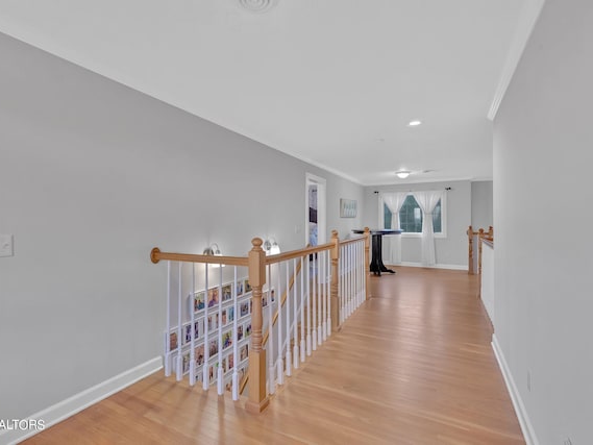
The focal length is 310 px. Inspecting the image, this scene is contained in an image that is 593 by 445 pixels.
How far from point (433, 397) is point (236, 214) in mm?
2449

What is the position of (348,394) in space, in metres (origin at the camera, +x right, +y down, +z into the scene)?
(0.35, 1.18, 2.12)

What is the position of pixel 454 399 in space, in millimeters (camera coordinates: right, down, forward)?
(1048, 1177, 2078)

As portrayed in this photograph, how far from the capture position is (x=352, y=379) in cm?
232

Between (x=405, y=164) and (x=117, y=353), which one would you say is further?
(x=405, y=164)

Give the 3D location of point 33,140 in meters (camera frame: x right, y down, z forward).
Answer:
(-1.53, -0.48, 1.72)

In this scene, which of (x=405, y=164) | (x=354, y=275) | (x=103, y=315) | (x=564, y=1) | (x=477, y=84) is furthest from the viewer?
(x=405, y=164)

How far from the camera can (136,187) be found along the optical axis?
2293 millimetres

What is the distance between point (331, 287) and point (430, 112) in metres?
2.01

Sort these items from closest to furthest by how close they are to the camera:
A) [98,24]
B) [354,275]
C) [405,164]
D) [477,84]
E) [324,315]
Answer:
[98,24], [477,84], [324,315], [354,275], [405,164]

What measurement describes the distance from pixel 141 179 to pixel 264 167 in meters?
1.92

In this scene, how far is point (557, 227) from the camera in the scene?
4.29 feet

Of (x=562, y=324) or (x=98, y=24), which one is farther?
(x=98, y=24)

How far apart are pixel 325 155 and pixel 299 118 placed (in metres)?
1.84

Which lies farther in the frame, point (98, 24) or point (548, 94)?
point (98, 24)

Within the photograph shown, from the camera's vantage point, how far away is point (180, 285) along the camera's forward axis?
2465mm

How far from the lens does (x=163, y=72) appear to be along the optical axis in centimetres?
218

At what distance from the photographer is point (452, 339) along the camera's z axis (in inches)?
123

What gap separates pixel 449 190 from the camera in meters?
7.77

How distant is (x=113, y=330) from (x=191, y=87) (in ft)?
6.35

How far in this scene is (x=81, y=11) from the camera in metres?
1.55

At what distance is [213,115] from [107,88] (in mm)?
1045

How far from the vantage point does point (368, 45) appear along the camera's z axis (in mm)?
1886
